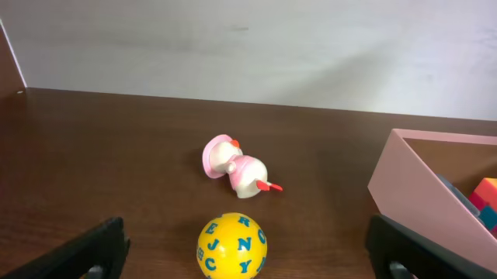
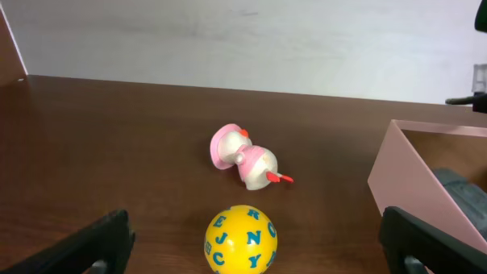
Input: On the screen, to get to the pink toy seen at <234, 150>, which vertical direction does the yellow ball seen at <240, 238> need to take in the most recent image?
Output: Up
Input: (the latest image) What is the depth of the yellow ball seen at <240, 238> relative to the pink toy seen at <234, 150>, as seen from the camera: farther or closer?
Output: Closer
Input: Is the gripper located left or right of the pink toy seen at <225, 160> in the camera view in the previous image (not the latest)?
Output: Right
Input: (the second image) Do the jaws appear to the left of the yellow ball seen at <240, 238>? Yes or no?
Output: No
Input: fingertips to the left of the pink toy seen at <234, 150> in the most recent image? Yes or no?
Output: No
